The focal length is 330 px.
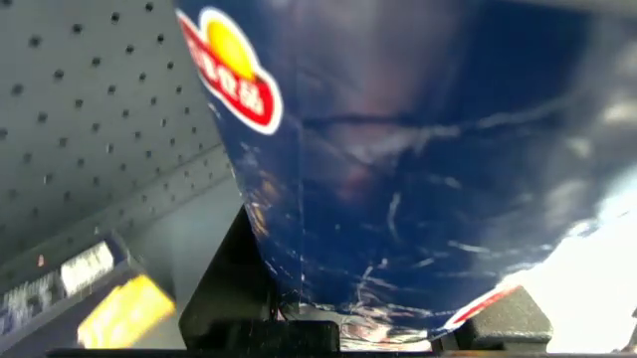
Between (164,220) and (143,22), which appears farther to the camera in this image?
(164,220)

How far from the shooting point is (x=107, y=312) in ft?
0.788

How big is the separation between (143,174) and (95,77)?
0.352 feet

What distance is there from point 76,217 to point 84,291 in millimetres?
103

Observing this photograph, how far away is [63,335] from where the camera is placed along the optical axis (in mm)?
221

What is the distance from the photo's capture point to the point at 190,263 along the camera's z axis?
1.095 ft

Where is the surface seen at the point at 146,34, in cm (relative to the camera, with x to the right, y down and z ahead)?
(-12.5, -10.8, 23.6)

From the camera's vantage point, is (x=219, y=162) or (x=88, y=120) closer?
(x=88, y=120)

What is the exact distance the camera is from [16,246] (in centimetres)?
26.6

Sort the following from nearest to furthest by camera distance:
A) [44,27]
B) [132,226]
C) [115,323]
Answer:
[44,27] → [115,323] → [132,226]

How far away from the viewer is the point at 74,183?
10.59 inches

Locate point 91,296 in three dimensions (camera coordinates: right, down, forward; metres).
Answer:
(-0.154, 0.078, 0.219)

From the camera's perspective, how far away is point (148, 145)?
297 millimetres

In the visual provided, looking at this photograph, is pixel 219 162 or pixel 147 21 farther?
pixel 219 162

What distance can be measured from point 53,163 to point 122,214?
0.091 metres

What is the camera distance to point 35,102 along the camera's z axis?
0.703ft

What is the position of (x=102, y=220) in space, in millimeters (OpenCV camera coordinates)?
(-207, 37, 310)

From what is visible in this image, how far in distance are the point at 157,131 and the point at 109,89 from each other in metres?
0.056

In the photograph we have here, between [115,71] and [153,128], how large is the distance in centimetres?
6.2

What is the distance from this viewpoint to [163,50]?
25.2 centimetres

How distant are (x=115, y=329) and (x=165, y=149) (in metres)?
0.160

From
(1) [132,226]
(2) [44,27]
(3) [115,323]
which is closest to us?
(2) [44,27]

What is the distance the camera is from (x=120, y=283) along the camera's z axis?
0.233m
